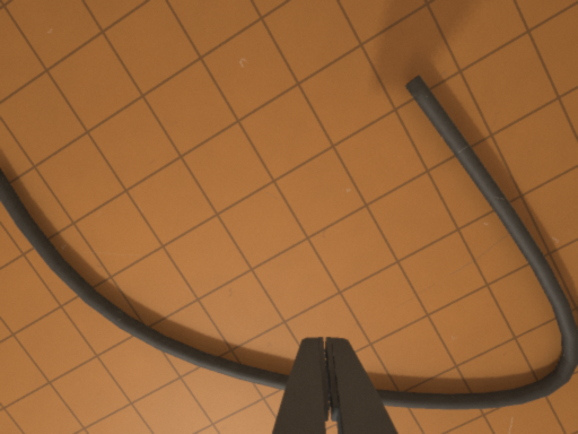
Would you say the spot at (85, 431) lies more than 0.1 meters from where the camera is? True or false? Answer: true
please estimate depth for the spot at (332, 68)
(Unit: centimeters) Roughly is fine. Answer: 15 centimeters
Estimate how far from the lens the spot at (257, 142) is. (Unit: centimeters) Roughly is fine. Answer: 15 centimeters
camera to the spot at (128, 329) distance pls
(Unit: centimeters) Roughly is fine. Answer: 16 centimeters
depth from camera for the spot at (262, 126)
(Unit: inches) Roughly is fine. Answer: 6 inches
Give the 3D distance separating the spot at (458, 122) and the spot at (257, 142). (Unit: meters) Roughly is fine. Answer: 0.08 meters
